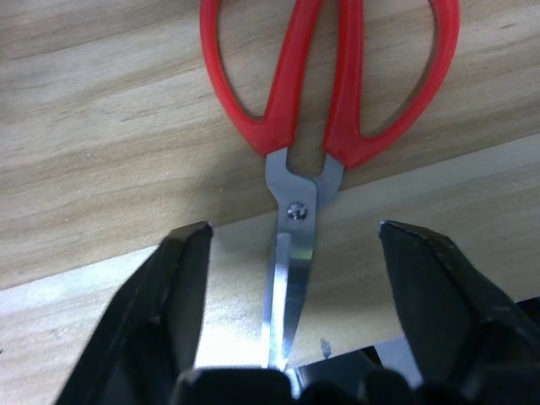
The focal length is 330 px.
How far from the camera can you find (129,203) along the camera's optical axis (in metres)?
0.122

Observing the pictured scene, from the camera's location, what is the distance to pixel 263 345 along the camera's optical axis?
0.381ft

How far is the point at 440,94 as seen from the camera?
12.0 centimetres

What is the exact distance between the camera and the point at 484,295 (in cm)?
6.6

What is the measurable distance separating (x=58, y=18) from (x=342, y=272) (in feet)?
0.477

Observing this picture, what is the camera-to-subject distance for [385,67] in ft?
0.399

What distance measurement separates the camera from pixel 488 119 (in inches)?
4.69

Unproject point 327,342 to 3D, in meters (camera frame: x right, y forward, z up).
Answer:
(0.020, 0.117, -0.048)

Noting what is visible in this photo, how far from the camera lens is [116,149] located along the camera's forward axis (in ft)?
0.405

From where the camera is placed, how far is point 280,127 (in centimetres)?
11.6

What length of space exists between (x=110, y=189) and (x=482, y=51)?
0.146m

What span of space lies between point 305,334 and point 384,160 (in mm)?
68

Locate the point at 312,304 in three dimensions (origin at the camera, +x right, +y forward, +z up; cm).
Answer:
(1.5, 11.8, -3.5)

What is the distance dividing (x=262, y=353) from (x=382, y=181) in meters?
0.074

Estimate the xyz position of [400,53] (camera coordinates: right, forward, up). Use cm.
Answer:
(4.8, 12.2, 5.6)

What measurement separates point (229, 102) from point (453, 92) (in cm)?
8.1

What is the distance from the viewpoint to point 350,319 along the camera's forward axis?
11.7 centimetres

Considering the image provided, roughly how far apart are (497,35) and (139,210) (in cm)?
14.6
